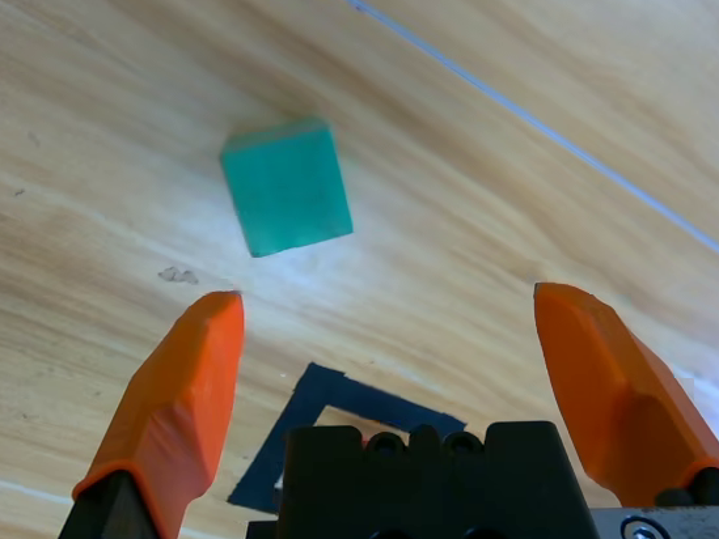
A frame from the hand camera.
Prompt: Depth reading at the tape square? I need it in cm. Roughly is fine. If it isn't there, say "absent".
Response: 28 cm.

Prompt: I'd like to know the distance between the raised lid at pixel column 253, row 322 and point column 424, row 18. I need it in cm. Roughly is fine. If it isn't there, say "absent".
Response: absent

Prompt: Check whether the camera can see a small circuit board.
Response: No.

Prompt: What's the camera depth reading for the green cube? I need it in cm. Roughly is fine. If it isn't there, say "absent".
Response: 19 cm.

